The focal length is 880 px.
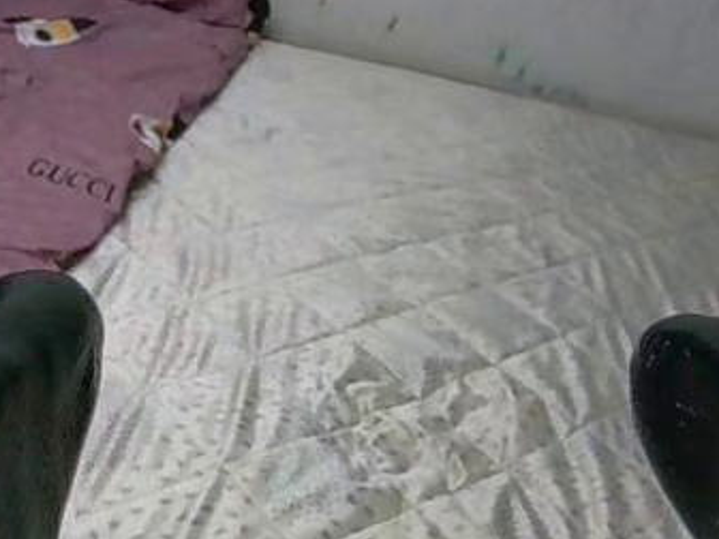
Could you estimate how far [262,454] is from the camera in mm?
611

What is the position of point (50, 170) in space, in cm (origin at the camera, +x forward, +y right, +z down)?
(85.7, -30.9, -9.9)

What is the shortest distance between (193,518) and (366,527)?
11.4cm

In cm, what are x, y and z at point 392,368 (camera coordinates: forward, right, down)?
(72.8, 2.7, 8.4)

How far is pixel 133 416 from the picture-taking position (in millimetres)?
618

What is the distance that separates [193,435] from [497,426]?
0.240 metres

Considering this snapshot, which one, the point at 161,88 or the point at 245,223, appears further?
the point at 161,88

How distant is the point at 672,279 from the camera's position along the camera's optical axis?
971 mm

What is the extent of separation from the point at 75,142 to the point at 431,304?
1.348ft

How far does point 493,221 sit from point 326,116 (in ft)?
0.985

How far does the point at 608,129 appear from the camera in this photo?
1370 mm

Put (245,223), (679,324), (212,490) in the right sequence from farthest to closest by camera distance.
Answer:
(245,223) > (212,490) > (679,324)

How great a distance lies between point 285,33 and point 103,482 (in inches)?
39.81

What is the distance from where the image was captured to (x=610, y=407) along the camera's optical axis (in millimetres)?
741

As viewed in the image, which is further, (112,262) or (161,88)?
(161,88)

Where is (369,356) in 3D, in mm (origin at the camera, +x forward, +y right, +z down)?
(736, 8, 74)

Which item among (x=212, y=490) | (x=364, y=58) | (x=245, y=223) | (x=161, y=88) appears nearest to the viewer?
(x=212, y=490)

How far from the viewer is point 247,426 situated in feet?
2.079

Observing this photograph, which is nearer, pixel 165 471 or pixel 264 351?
pixel 165 471

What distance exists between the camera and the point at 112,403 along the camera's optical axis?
625mm

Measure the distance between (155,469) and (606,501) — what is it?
326 millimetres

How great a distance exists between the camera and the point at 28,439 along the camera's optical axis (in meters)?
0.077

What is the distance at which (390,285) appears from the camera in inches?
33.08
